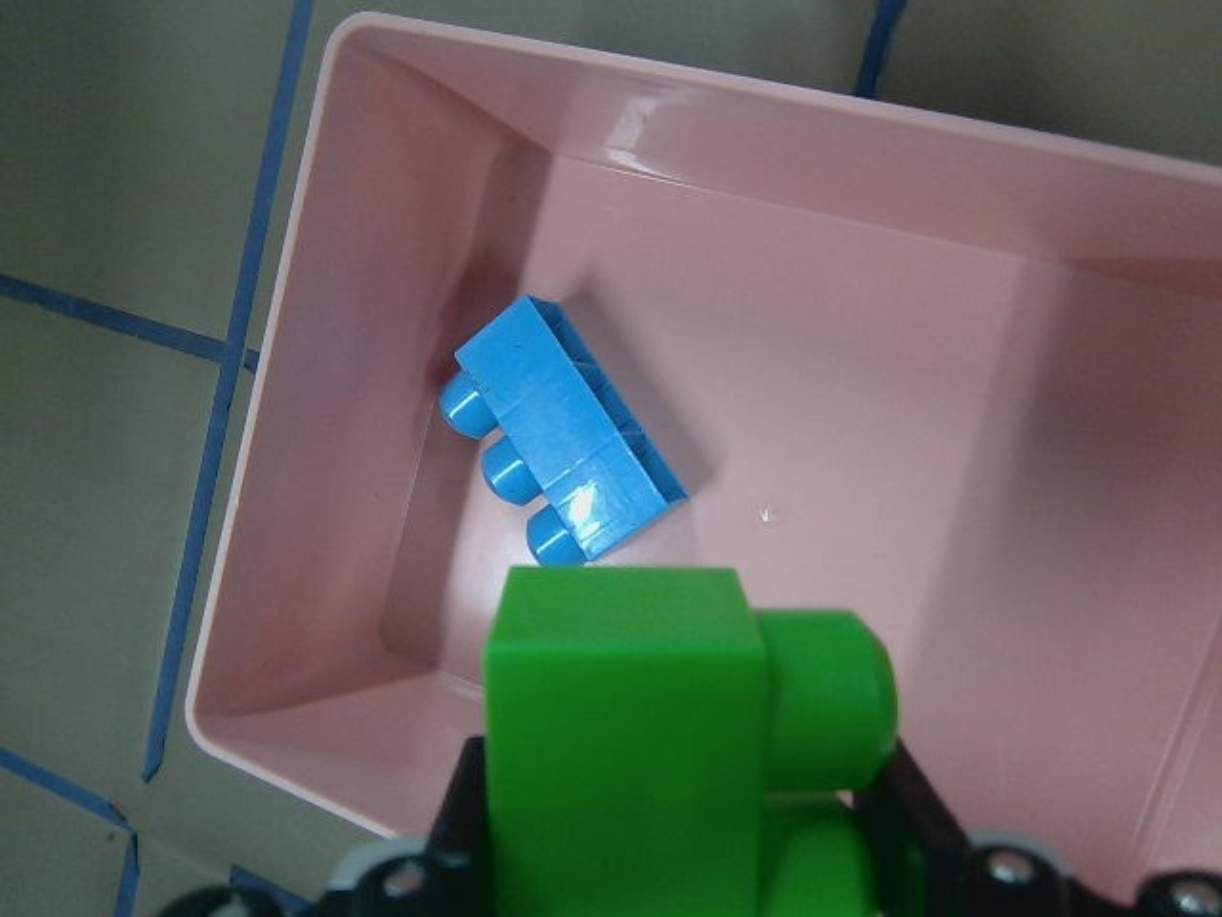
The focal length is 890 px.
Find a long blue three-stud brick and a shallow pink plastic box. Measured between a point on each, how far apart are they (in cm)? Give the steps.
Long blue three-stud brick: at (575, 447), depth ≈ 32.0 cm
Shallow pink plastic box: at (913, 342), depth ≈ 31.8 cm
Offset across the image ≈ 12.7 cm
Depth offset = 32.0 - 31.8 = 0.2 cm
Total distance = √(offset across the image² + depth offset²) = √(12.7² + 0.2²) = 12.7 cm
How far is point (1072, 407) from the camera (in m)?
0.304
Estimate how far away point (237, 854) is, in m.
0.423
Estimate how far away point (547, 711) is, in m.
0.127
